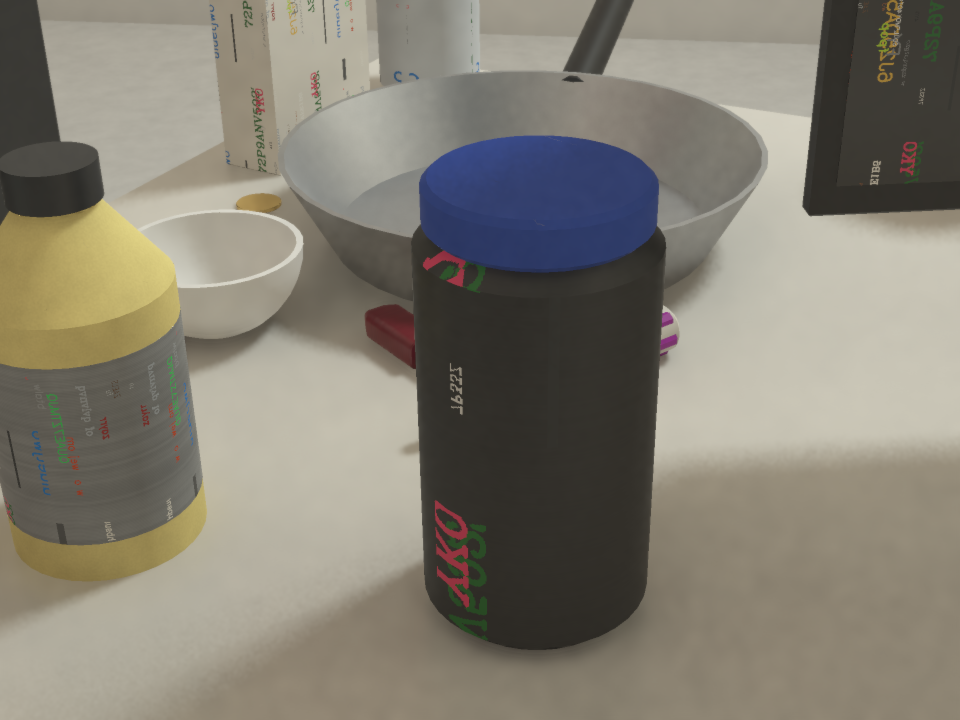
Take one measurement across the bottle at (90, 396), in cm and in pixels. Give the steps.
Actual span ≈ 14.4 cm
Opposite edges: (57, 141), (114, 578)
Span in pixels = √((114 - 57)² + (578 - 141)²) = 441 px
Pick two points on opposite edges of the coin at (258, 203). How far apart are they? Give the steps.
Actual span ≈ 2.3 cm
Opposite edges: (236, 203), (280, 203)
Span in pixels = 280 - 236 = 44 px
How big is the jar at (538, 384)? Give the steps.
Actual span ≈ 15.4 cm
Opposite edges: (538, 135), (538, 649)
Span in pixels = 649 - 135 = 514 px
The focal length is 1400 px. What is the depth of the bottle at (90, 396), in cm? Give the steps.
Depth = focal length · actual span / span in pixels = 1400 · 14.4 / 441 = 45.7 cm
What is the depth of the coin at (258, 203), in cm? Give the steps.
Depth = focal length · actual span / span in pixels = 1400 · 2.3 / 44 = 73.2 cm
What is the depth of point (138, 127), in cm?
350.8
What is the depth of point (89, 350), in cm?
42.5
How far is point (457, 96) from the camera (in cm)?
78.7
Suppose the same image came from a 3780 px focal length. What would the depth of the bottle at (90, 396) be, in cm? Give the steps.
Depth = focal length · actual span / span in pixels = 3780 · 14.4 / 441 = 123.4 cm
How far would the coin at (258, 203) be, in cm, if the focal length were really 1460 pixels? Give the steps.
Depth = focal length · actual span / span in pixels = 1460 · 2.3 / 44 = 76.3 cm
